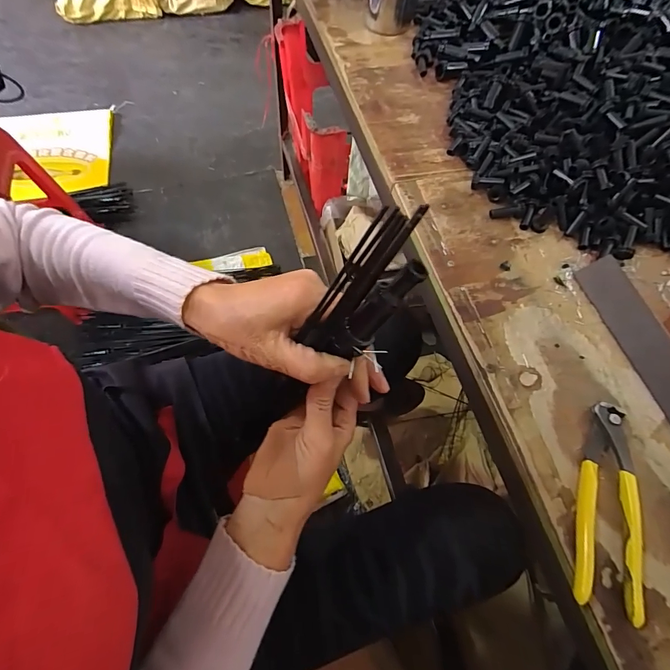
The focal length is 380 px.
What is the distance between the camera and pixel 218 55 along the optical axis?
175.6cm

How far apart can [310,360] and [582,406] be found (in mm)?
283

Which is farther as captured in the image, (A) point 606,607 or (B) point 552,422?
(B) point 552,422

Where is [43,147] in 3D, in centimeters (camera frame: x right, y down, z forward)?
(-109.3, -70.1, 141.6)

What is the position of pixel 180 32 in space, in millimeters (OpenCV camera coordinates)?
(-734, -1434, 1813)

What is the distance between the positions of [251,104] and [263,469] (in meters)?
1.76

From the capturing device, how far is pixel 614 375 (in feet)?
1.26

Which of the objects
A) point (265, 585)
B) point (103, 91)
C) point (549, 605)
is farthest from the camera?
point (103, 91)

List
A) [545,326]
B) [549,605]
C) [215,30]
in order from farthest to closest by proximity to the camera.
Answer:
[215,30], [549,605], [545,326]

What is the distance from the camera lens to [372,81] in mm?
574

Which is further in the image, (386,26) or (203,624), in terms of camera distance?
(386,26)

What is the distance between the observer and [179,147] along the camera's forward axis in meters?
1.51

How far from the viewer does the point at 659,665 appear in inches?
11.01

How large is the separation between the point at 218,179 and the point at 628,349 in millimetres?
1420

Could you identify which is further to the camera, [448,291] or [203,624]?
[448,291]

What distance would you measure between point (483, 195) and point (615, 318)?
20.3 centimetres

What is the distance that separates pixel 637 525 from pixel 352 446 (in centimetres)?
76.4

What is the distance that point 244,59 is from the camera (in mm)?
1778

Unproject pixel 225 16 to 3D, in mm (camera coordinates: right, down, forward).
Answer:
(-529, -1527, 1842)

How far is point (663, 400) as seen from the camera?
371 millimetres

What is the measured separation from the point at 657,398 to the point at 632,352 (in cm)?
4.8

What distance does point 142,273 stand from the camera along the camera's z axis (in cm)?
29.1

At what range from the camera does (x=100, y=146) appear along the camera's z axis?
145.5 centimetres
